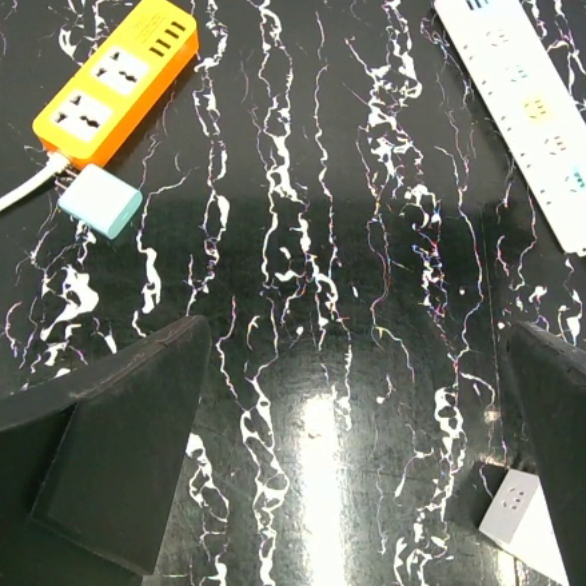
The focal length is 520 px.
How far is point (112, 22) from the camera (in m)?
0.455
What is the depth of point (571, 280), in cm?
52.0
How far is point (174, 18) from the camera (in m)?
0.437
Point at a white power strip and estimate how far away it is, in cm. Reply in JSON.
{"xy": [582, 199], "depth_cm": 51.4}
